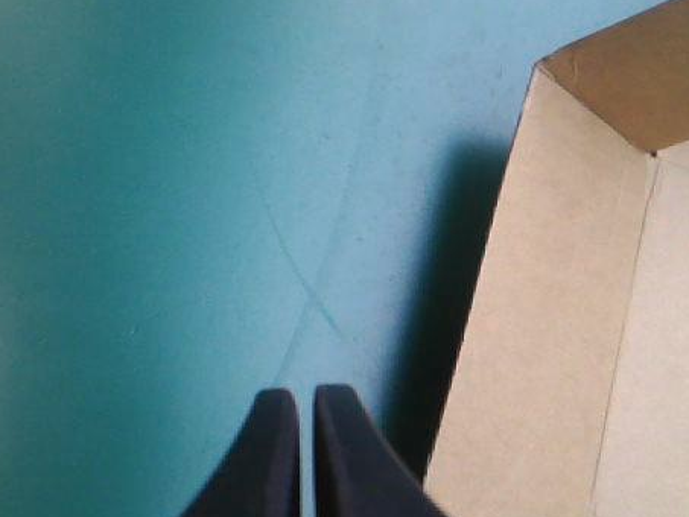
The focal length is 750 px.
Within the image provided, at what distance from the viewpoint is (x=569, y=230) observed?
0.367 meters

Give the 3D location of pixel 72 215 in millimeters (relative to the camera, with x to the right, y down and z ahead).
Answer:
(-119, -19, 323)

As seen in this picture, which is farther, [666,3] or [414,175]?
[414,175]

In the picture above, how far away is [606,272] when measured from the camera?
14.95 inches

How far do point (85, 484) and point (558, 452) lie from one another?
21.2 centimetres

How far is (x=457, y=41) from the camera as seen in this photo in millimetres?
390

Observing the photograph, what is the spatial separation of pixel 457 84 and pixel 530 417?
167 millimetres

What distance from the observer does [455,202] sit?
0.373 metres

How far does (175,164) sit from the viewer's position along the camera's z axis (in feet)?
1.113

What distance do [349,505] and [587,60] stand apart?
0.297 m

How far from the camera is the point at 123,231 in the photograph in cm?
32.7

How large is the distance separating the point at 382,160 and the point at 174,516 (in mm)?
187

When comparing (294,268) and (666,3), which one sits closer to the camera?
(666,3)

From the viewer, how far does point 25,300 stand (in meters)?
0.311

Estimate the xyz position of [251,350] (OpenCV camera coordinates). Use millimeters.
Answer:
(-41, 41, 333)

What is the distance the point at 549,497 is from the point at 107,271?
8.85 inches

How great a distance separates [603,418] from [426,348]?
0.092 m

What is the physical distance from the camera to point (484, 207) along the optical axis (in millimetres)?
376

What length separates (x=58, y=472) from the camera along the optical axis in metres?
0.303

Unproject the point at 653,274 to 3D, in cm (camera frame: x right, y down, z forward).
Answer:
(15.6, 0.8, 39.4)

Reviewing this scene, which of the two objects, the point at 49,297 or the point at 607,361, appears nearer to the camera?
the point at 49,297
